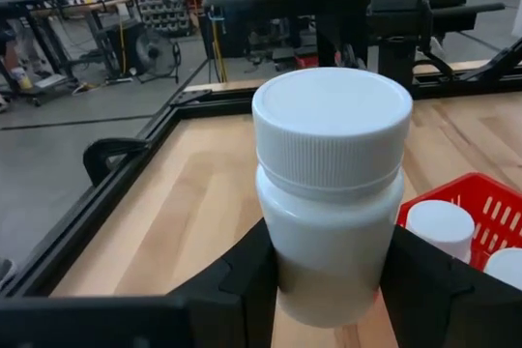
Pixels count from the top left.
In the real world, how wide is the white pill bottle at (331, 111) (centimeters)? 3.3 centimeters or so.
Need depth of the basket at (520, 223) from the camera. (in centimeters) It's about 21.1 centimeters away.
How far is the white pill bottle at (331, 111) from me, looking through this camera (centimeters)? 6.2 centimeters, roughly.
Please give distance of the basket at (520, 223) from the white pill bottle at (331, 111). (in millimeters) It comes to 213 millimeters.
